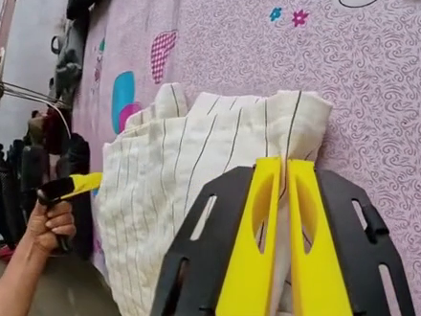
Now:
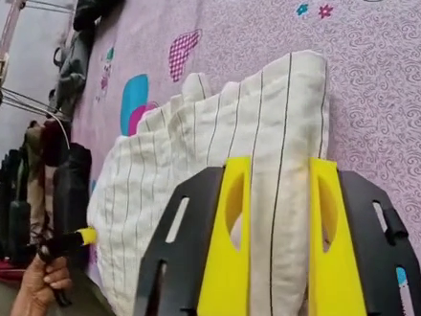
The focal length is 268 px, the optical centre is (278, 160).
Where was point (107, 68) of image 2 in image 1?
[99, 60]
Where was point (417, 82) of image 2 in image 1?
[397, 113]
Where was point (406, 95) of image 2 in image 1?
[383, 127]
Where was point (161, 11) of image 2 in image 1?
[144, 4]
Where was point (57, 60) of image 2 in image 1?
[55, 48]
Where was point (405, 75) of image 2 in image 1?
[384, 102]
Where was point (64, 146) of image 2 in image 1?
[65, 135]
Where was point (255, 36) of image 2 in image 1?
[229, 42]
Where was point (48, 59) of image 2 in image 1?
[47, 47]
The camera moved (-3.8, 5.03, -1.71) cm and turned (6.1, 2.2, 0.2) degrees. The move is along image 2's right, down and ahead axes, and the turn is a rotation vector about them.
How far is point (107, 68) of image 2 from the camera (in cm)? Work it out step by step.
Match in image 1: (99, 60)
Lens distortion: too large to triangulate
Depth: about 64.8 cm
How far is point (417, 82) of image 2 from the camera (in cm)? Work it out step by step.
Match in image 1: (397, 113)
Lens distortion: too large to triangulate
Depth: about 20.1 cm
